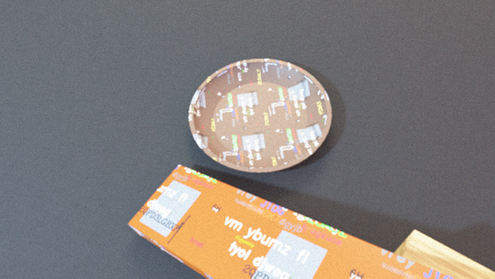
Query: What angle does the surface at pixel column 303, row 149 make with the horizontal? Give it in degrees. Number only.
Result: 37
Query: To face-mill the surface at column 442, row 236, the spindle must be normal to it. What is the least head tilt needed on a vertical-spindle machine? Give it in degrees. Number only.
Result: 0
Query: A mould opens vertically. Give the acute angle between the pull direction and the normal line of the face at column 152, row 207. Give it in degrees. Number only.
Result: 20
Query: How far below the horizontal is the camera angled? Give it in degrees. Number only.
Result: 56
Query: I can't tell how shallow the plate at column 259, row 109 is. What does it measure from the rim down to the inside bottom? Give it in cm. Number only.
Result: 1.3
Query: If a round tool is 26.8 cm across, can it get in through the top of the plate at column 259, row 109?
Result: no
